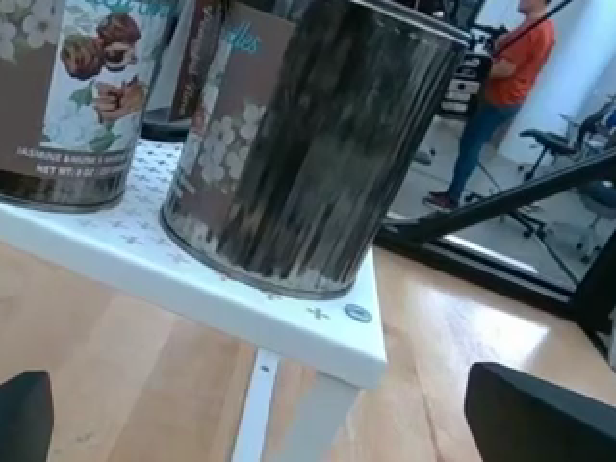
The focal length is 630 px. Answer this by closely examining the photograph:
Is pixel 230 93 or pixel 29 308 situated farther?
pixel 29 308

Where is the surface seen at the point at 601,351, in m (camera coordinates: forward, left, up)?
(0.736, -0.315, -0.134)

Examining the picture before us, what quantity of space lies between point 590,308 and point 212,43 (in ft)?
2.29

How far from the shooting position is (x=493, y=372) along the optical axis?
10.5 centimetres

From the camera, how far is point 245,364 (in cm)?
41.3

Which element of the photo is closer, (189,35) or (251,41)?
(251,41)

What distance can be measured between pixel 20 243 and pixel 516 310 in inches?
25.75

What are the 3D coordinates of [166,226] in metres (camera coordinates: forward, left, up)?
(0.213, 0.050, 0.002)

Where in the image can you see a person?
(516, 60)

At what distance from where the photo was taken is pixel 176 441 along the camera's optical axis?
0.32m

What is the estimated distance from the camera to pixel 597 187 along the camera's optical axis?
807mm

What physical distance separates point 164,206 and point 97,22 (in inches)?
2.72

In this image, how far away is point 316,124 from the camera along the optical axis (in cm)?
18.5

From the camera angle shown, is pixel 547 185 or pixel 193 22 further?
pixel 547 185

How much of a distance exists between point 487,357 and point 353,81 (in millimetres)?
462

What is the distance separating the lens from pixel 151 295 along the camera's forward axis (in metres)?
0.19

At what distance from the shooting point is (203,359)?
0.40 m

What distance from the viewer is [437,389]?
494 mm
